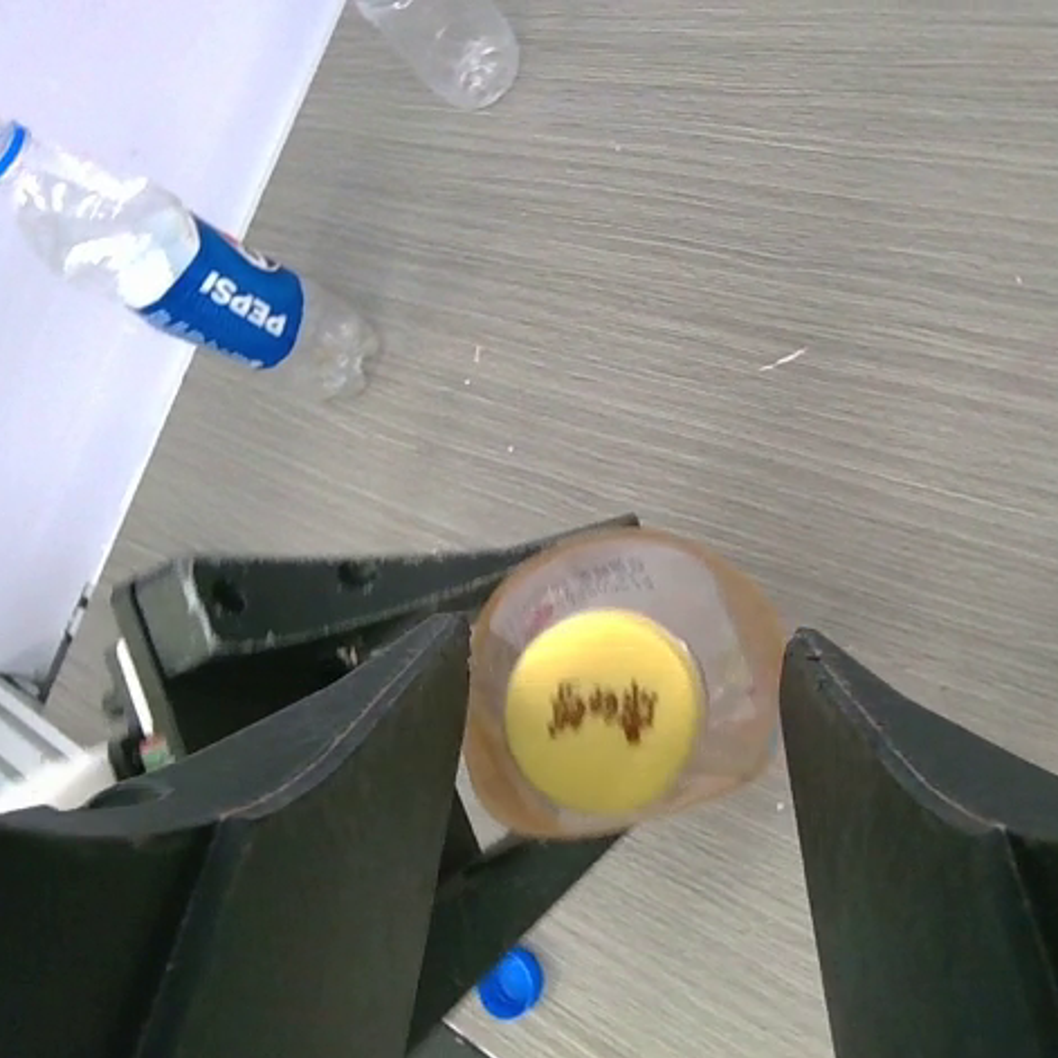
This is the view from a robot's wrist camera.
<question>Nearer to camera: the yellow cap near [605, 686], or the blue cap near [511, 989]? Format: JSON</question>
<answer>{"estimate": "yellow cap"}</answer>
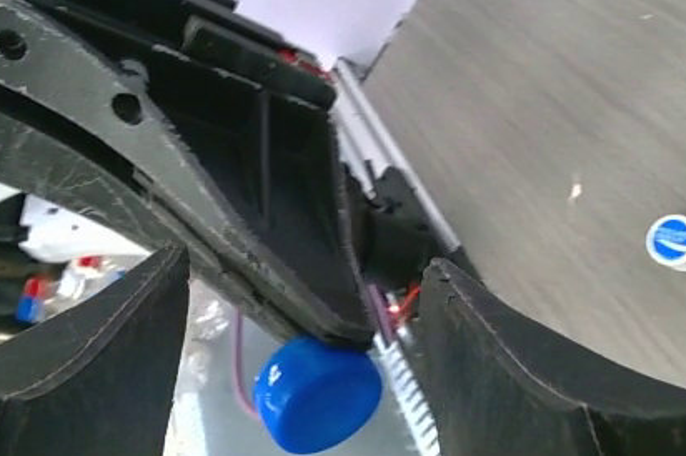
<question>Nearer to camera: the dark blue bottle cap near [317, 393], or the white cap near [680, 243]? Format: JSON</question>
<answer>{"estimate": "dark blue bottle cap"}</answer>
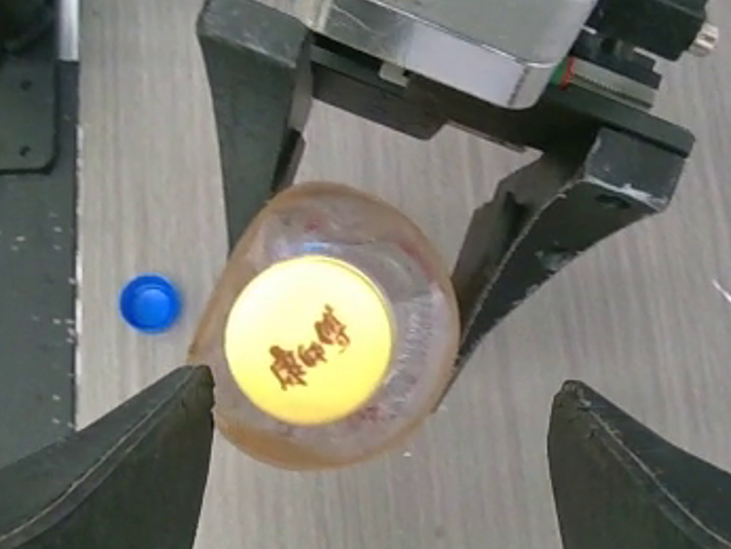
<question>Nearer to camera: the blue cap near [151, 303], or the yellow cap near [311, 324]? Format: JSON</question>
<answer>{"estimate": "yellow cap"}</answer>
